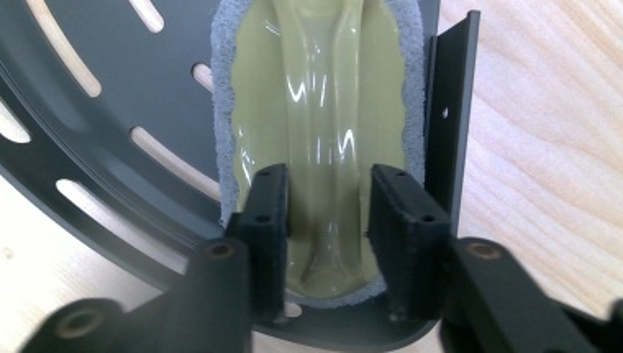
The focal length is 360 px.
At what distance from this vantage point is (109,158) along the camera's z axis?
15.8 cm

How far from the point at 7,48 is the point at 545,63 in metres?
0.233

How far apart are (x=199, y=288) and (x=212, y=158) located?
0.351 ft

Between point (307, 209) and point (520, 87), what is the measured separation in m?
0.117

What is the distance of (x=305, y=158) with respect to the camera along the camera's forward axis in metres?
0.098

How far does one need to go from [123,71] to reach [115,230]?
2.91 inches

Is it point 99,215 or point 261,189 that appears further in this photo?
point 99,215

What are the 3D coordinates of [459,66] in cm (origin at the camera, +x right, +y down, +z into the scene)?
(5.0, -3.7, 12.1)

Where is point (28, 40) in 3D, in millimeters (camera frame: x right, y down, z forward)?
(-124, -60, 149)

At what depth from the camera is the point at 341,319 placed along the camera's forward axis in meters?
0.132

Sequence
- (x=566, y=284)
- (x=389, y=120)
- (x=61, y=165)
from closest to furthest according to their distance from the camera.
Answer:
(x=389, y=120)
(x=61, y=165)
(x=566, y=284)

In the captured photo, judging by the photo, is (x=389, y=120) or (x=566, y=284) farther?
(x=566, y=284)

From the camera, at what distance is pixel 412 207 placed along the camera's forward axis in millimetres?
80

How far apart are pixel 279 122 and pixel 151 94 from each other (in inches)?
3.13

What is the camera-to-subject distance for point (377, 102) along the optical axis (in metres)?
0.109

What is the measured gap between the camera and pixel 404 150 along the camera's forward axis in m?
0.124

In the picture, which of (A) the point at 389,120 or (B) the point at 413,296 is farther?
(A) the point at 389,120

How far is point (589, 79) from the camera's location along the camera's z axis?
15.6 cm

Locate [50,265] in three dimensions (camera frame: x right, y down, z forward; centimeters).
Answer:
(-12.8, 4.3, 16.8)

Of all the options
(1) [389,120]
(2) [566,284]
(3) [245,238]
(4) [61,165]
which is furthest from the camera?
(2) [566,284]

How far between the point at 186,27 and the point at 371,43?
8.9 cm

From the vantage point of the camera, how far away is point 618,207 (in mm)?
167

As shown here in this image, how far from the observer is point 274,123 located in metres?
0.109
